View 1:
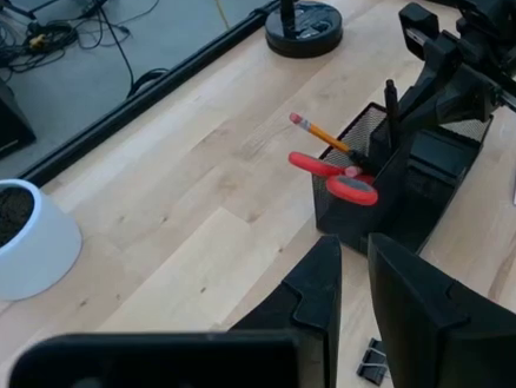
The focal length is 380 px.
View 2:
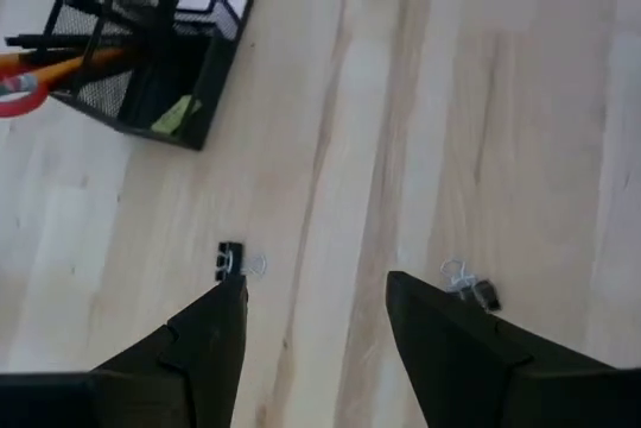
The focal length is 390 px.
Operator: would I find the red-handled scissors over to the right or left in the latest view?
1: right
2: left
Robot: 2
